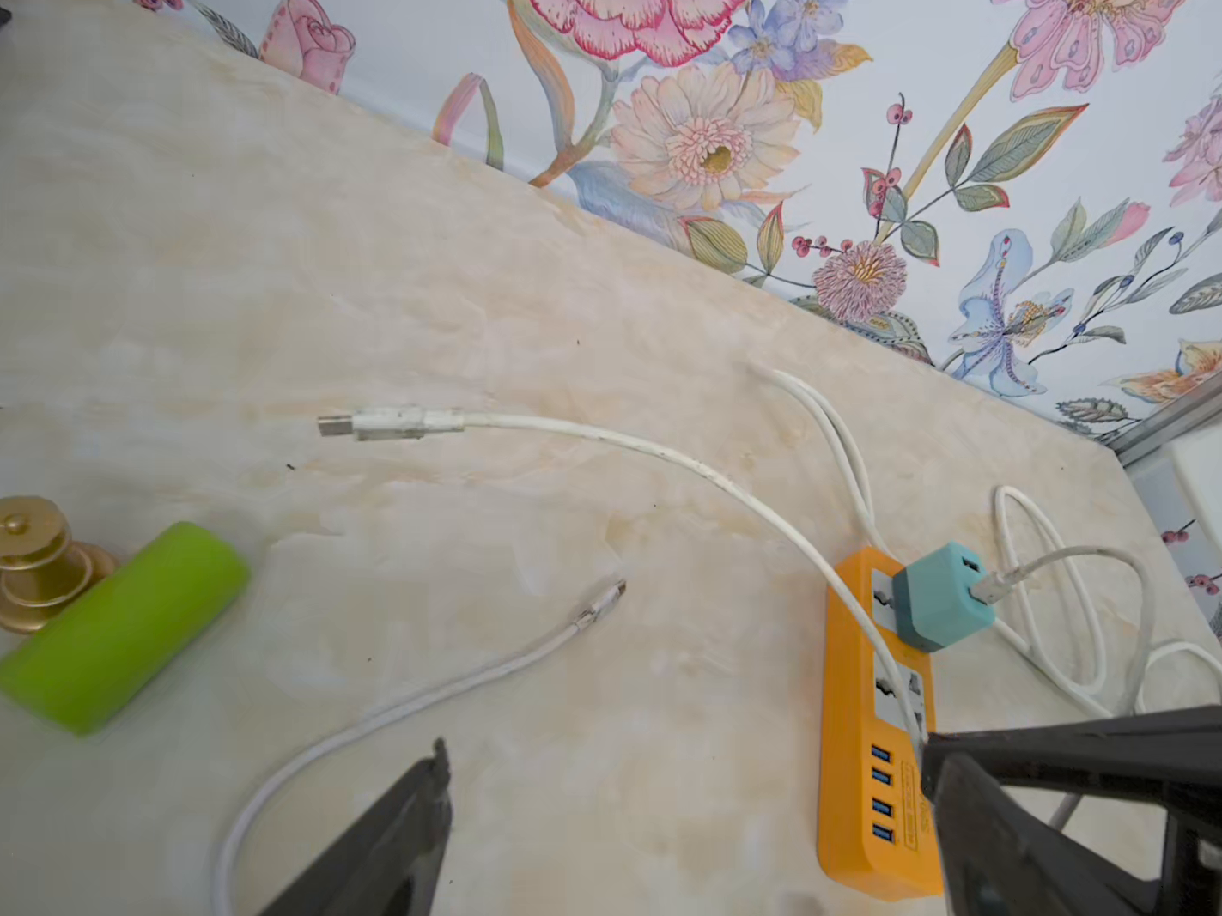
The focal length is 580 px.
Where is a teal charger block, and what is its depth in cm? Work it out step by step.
Pixel: (941, 615)
Endpoints: (895, 620), (985, 576)
Apparent span = √((985 - 895)² + (620 - 576)²) = 100 px
True span ≈ 5.2 cm
Distance from the camera = focal length × true span / apparent span = 580 × 5.2 / 100 = 30.2 cm
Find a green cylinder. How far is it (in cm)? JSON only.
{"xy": [82, 665], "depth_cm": 16.5}
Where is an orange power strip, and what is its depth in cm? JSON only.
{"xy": [878, 848], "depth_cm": 24.4}
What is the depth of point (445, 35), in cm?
37.9
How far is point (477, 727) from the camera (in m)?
0.226
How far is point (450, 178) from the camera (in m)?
0.385
